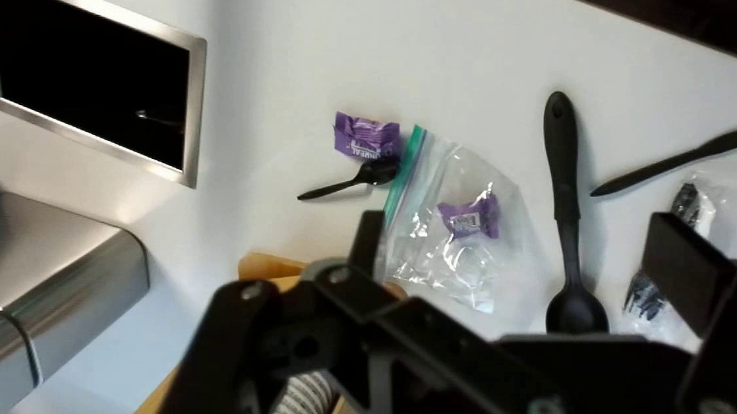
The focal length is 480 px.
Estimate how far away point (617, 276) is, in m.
0.499
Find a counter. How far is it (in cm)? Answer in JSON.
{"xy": [314, 25], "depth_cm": 47.1}
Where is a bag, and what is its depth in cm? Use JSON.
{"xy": [457, 262], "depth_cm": 50.3}
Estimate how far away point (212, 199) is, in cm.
59.7
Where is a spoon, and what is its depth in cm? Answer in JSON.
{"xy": [567, 206], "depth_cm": 44.8}
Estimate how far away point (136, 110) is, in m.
0.571
